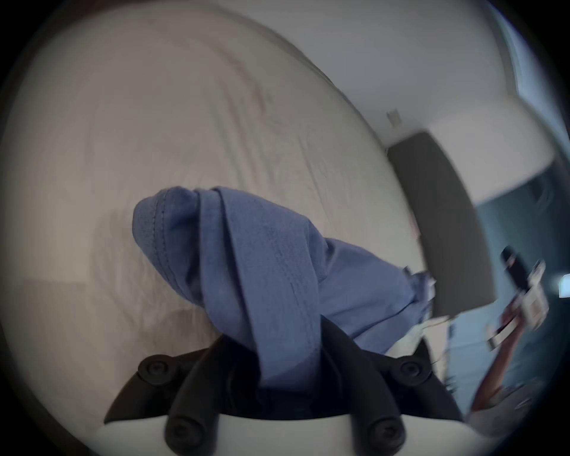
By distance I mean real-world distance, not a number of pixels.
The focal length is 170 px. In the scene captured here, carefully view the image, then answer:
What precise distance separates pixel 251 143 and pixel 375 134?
4.785 feet

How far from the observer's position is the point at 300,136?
0.718 feet

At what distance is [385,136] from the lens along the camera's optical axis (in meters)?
1.238

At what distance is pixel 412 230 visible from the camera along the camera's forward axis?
28.15 inches

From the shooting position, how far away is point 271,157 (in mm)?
161

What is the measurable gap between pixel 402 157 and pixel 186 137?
1.613 meters

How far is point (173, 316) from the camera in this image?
73 mm

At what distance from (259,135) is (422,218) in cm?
126.9

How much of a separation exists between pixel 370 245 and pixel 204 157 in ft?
0.863

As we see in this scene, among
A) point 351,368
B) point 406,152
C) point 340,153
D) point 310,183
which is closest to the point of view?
point 351,368

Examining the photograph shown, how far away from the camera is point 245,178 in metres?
0.133

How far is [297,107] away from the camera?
255mm

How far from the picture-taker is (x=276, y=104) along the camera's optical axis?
210 millimetres

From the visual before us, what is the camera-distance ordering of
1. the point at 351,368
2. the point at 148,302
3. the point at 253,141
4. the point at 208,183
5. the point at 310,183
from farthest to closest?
the point at 310,183 > the point at 253,141 > the point at 208,183 > the point at 148,302 > the point at 351,368

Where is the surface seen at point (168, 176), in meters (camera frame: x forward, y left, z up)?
(0.091, 0.078, 0.035)

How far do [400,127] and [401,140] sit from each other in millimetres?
125

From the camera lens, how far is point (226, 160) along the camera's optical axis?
0.125 meters

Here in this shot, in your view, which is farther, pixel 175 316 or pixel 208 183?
pixel 208 183

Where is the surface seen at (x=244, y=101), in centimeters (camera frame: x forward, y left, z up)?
(16.3, 5.0, 15.5)

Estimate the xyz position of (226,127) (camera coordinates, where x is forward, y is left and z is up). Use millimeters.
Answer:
(134, 56, 95)

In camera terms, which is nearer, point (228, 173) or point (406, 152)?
point (228, 173)

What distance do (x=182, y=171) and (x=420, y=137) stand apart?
5.680 ft

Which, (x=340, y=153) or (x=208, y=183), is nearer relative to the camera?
(x=208, y=183)
